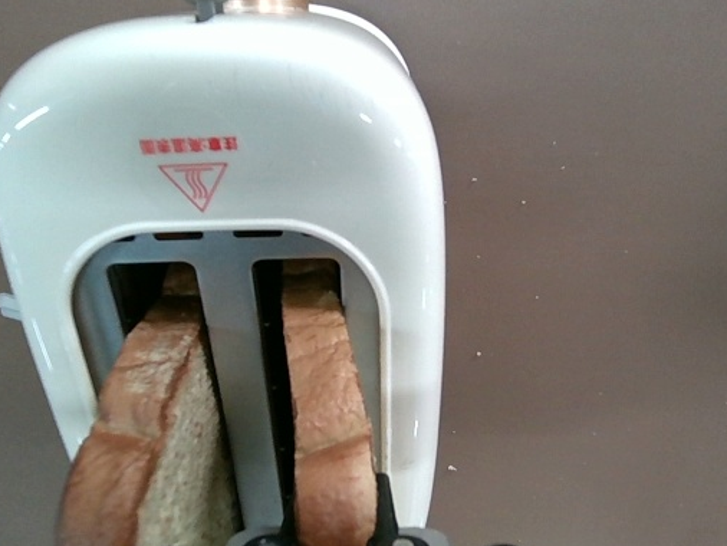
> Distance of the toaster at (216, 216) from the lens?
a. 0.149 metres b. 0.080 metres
a. 0.149 metres
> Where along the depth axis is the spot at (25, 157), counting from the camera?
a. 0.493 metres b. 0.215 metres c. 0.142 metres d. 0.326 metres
c. 0.142 metres
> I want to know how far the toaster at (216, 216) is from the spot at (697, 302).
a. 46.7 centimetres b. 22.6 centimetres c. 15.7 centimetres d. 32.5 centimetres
d. 32.5 centimetres
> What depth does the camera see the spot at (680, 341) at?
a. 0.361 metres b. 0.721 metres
a. 0.361 metres
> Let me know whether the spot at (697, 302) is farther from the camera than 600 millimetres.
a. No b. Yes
a. No
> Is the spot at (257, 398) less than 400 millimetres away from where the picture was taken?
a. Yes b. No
a. Yes
